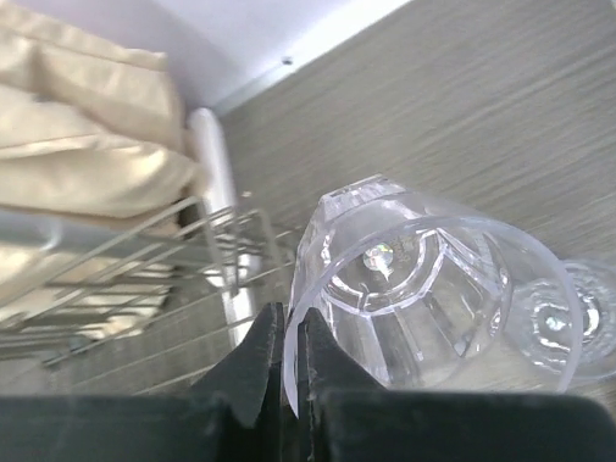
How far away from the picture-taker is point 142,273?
442mm

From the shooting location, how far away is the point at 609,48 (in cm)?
42.7

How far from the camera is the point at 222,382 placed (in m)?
0.084

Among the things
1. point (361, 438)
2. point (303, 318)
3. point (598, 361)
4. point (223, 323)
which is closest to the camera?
point (361, 438)

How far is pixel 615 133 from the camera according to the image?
0.415 m

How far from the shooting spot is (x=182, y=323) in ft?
1.846

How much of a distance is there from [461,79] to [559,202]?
150 mm

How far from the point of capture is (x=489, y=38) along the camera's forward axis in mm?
468

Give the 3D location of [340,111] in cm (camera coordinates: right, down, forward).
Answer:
(3.5, -12.7, 51.9)

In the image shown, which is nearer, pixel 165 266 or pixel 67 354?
pixel 165 266

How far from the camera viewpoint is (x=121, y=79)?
387 mm

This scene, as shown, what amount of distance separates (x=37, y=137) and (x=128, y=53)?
134 mm

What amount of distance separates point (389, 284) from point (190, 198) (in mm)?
352

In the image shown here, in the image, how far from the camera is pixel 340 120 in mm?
518

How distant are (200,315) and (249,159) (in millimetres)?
190

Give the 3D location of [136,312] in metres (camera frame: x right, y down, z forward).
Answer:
(-0.195, 0.093, 0.534)

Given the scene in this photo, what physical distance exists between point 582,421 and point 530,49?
0.493 metres

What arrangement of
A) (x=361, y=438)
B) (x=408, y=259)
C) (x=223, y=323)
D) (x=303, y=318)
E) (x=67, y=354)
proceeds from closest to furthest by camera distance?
(x=361, y=438) < (x=303, y=318) < (x=408, y=259) < (x=223, y=323) < (x=67, y=354)

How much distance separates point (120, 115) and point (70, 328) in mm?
270

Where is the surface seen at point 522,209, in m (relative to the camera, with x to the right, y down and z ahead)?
(0.193, -0.019, 0.435)

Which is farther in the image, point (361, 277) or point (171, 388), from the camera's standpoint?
point (171, 388)

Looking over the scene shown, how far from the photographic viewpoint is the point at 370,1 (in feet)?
1.699

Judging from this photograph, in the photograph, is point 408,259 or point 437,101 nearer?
point 408,259
